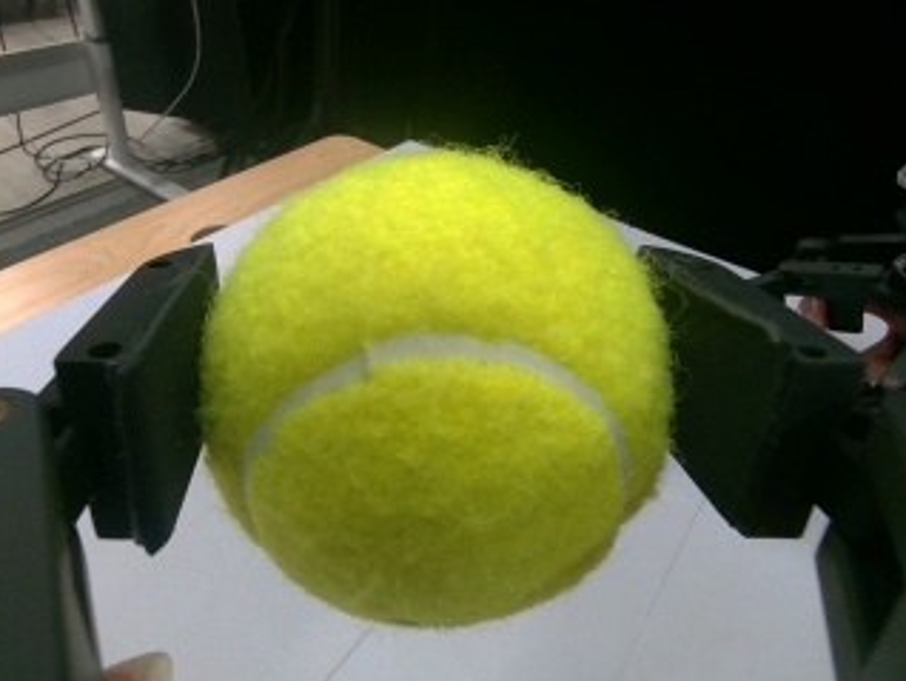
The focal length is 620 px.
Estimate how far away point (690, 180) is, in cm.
103.6
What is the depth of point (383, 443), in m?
0.07
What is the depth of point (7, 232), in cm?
170.8
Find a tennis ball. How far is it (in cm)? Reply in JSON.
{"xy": [437, 366], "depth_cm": 7.2}
